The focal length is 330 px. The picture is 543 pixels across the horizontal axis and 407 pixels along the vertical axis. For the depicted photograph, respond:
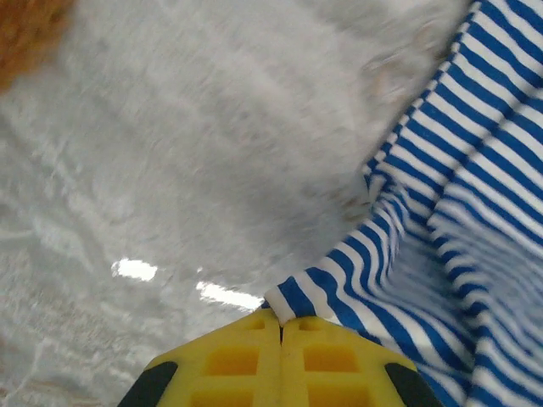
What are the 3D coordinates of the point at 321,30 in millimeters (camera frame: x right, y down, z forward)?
(19, -74, 141)

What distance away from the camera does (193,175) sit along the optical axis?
0.15 meters

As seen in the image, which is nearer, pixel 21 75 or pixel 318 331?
pixel 318 331

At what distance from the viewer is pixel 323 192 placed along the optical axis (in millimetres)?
157

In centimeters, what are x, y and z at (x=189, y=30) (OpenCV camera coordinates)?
(-3.5, -7.1, 13.5)

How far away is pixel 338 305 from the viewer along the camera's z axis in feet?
0.32

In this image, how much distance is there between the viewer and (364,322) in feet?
0.34

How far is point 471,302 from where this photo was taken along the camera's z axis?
0.439 ft

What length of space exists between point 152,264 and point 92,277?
0.03 meters

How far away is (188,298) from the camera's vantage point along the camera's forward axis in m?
0.16

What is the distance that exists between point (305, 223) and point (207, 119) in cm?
6.5

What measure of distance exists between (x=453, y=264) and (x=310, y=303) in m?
0.09

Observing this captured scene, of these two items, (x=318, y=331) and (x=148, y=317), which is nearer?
(x=318, y=331)

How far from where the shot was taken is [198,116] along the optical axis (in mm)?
143

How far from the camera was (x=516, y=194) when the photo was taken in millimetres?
162

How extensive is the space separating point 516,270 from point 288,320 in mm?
133

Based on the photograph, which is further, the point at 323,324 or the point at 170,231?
the point at 170,231

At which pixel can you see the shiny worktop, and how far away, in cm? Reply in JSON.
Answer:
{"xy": [170, 170], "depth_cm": 14.6}
